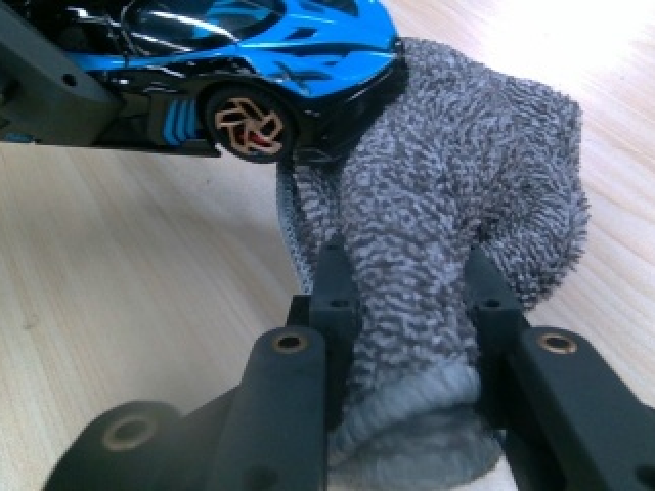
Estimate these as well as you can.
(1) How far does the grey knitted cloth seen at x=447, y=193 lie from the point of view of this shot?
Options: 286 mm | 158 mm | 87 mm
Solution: 87 mm
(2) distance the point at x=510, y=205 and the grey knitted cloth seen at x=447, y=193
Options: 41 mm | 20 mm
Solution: 20 mm
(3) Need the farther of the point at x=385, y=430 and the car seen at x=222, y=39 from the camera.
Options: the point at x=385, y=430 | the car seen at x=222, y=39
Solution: the car seen at x=222, y=39
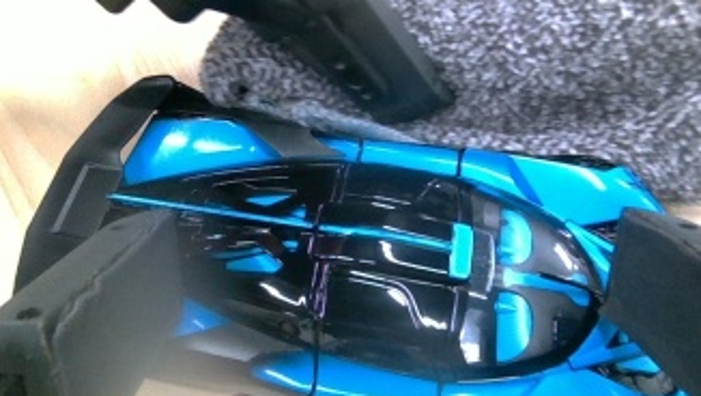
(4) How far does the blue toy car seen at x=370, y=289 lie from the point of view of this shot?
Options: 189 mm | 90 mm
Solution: 90 mm
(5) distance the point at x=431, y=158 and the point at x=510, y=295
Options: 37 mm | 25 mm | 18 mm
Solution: 37 mm
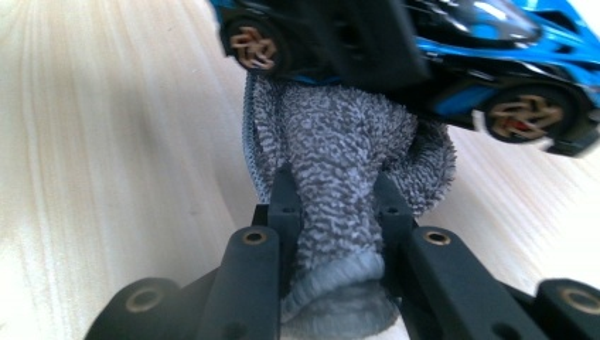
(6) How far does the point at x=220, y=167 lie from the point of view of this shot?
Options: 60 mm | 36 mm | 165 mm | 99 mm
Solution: 165 mm
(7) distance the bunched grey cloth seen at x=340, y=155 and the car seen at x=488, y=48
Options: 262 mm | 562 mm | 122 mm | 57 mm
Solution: 57 mm
